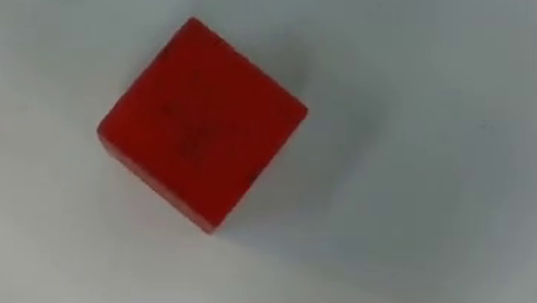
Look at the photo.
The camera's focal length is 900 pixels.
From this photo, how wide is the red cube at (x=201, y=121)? Something like 1.9 inches.
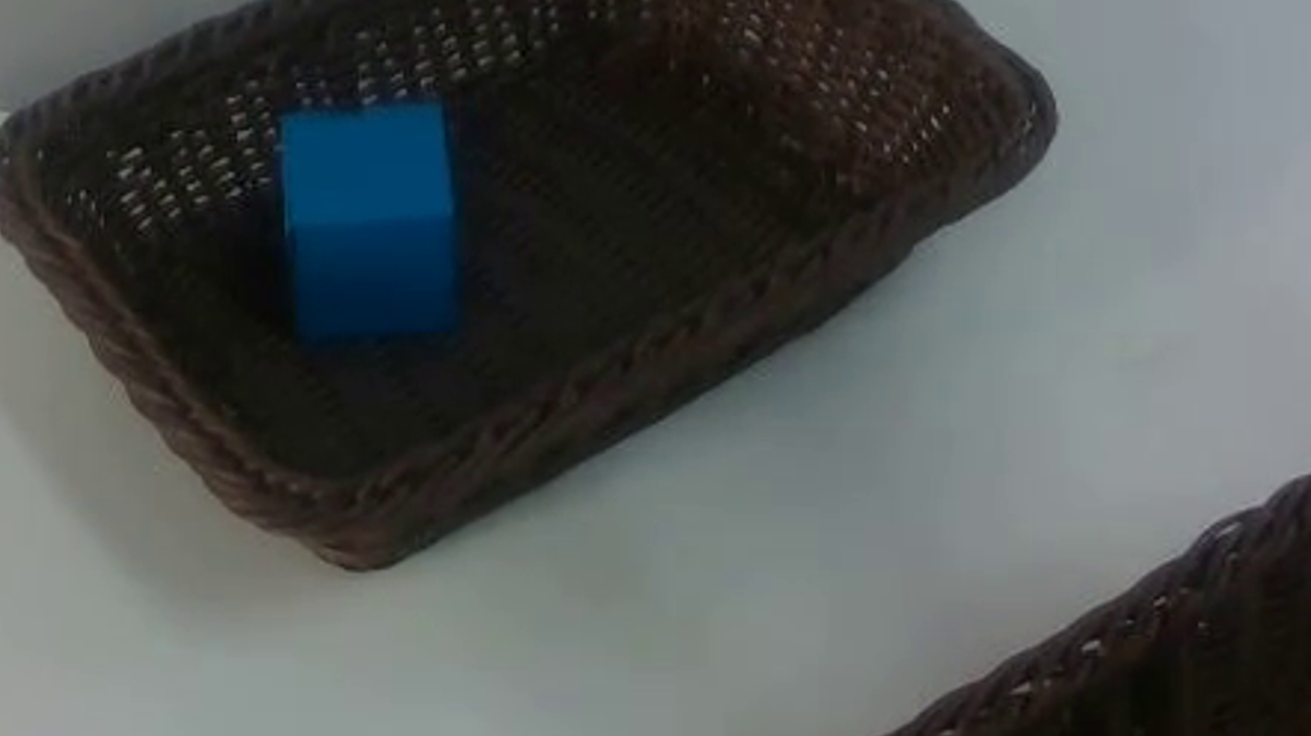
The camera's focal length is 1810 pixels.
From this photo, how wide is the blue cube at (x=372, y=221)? Something like 2.0 inches.
